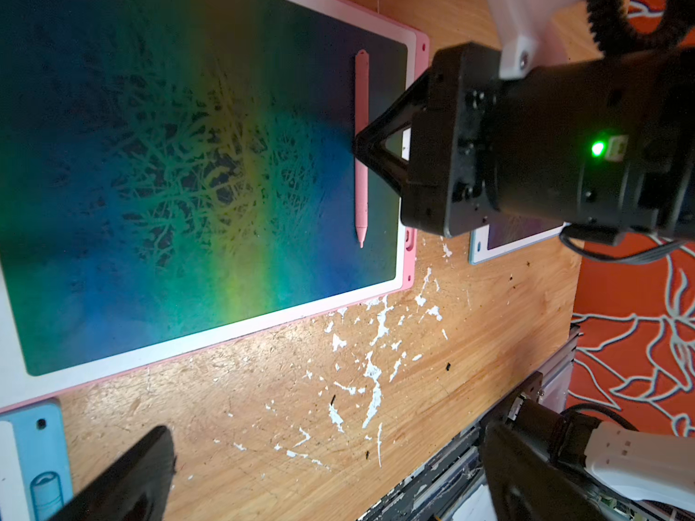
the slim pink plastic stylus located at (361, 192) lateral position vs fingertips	right 2.5cm
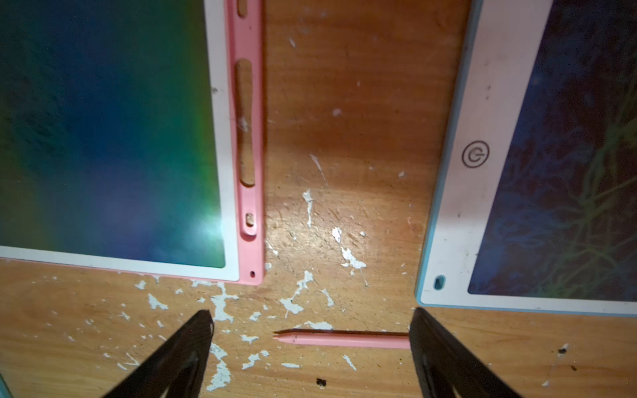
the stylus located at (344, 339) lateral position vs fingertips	right 2.2cm
